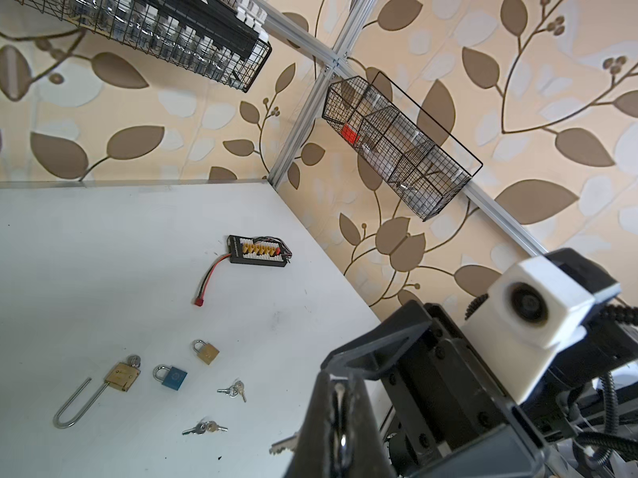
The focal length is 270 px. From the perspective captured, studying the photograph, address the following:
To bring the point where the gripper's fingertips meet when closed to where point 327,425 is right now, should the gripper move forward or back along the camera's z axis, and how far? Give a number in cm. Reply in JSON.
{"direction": "back", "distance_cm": 2.4}

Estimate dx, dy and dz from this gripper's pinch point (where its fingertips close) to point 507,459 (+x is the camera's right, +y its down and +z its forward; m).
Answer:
(0.081, 0.047, 0.024)

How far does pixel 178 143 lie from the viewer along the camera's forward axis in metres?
0.669

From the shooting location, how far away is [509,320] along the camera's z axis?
0.138 metres

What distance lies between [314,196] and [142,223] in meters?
0.497

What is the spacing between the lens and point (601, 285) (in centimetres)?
11.1

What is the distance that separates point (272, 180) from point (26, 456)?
0.790 m

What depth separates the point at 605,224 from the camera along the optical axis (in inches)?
19.19

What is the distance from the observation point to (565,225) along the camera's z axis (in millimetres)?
525

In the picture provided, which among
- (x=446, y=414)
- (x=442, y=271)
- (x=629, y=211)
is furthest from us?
(x=442, y=271)

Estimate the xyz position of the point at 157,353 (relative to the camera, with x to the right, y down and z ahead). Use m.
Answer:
(-0.246, 0.165, 0.436)

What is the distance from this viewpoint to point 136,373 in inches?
15.66

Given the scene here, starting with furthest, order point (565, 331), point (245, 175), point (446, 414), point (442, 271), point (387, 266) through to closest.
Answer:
point (245, 175)
point (387, 266)
point (442, 271)
point (446, 414)
point (565, 331)

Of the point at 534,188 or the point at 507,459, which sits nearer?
the point at 507,459

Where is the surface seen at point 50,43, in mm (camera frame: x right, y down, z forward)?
(-391, -268, 429)

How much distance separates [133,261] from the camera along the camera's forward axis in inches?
20.25

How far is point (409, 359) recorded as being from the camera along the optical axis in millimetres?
194

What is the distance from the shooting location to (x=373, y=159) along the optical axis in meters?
0.637

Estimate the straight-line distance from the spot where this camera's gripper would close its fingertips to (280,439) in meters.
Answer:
0.432

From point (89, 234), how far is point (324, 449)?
603 mm

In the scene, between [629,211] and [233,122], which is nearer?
[629,211]

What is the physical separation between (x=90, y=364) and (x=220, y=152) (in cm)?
53.8

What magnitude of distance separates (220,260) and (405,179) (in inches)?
18.03

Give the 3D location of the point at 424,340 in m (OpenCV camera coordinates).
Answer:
(0.077, 0.069, 0.187)

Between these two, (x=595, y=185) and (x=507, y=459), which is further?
(x=595, y=185)

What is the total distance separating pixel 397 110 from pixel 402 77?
92mm

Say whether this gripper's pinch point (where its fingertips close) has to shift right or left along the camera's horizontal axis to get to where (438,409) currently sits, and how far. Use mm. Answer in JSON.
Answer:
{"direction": "right", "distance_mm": 72}
